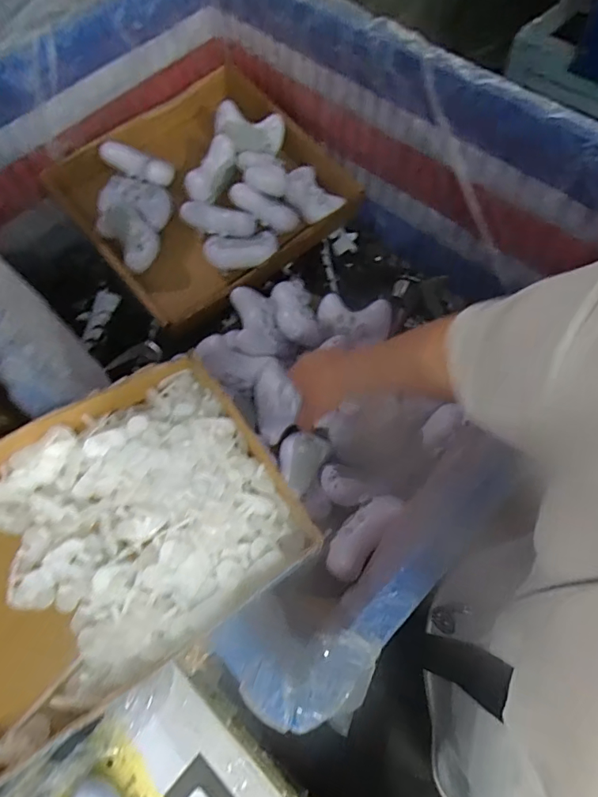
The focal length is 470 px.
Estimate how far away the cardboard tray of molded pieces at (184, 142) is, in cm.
76.6
